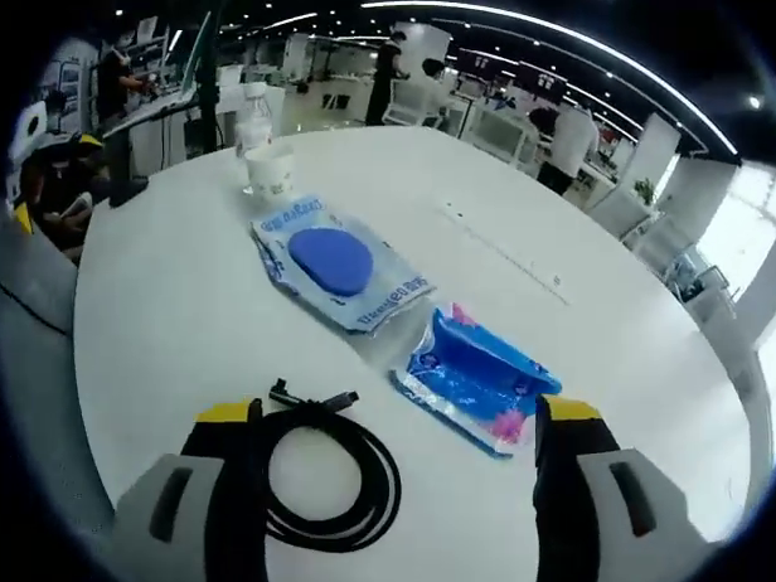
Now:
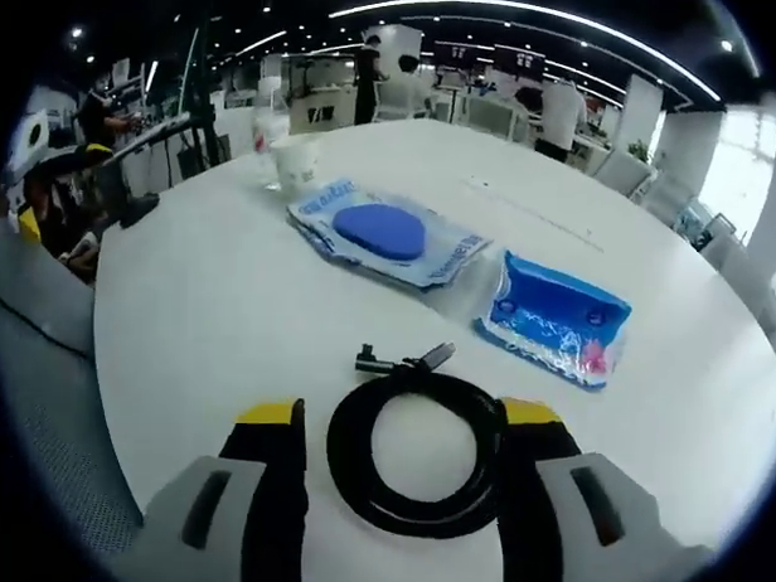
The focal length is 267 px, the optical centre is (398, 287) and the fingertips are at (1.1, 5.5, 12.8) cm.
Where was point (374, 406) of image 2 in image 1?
[277, 434]
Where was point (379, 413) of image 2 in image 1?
[280, 440]
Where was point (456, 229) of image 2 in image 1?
[403, 269]
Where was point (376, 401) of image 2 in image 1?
[279, 429]
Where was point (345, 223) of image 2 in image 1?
[298, 247]
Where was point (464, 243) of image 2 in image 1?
[403, 288]
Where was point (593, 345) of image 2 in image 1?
[512, 414]
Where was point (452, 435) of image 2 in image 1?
[342, 469]
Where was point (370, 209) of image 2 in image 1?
[327, 235]
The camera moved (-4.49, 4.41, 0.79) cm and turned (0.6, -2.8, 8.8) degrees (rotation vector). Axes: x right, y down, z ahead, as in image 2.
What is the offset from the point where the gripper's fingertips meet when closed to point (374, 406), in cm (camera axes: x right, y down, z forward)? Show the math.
Match in image 1: (277, 434)
Lens distortion: too large to triangulate
Depth ≈ 14.3 cm
Right of the camera ≈ -1.4 cm
Down from the camera ≈ 6.9 cm
Offset = (right, down, depth) - fingertips = (-1.4, 6.9, 14.3) - (1.1, 5.5, 12.8) = (-2.5, 1.4, 1.5) cm
Between the fingers? no
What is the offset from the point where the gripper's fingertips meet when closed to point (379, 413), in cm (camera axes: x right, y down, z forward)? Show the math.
Match in image 1: (280, 440)
Lens distortion: too large to triangulate
Depth ≈ 15.0 cm
Right of the camera ≈ -1.1 cm
Down from the camera ≈ 7.7 cm
Offset = (right, down, depth) - fingertips = (-1.1, 7.7, 15.0) - (1.1, 5.5, 12.8) = (-2.2, 2.2, 2.2) cm
Between the fingers? no
